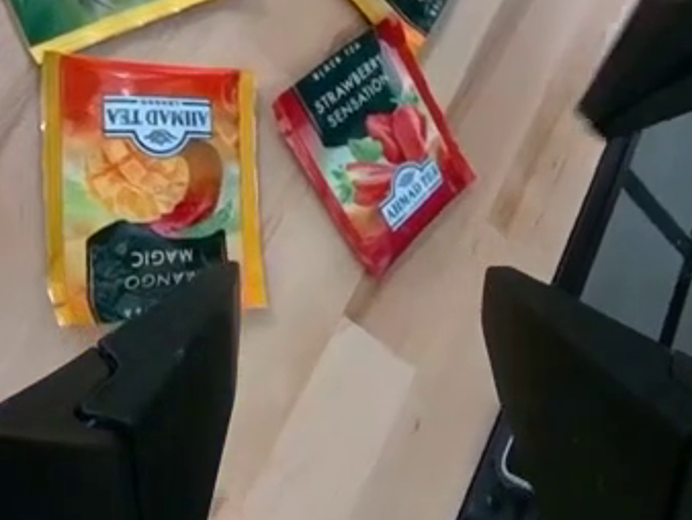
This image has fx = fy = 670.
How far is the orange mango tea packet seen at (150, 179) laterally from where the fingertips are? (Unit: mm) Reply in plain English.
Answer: The side-to-side move that centers the gripper on the orange mango tea packet seen at (150, 179) is 59 mm left.
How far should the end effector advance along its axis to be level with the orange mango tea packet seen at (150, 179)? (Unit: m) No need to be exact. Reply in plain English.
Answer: The axial distance from the jaws to the orange mango tea packet seen at (150, 179) is 0.09 m.
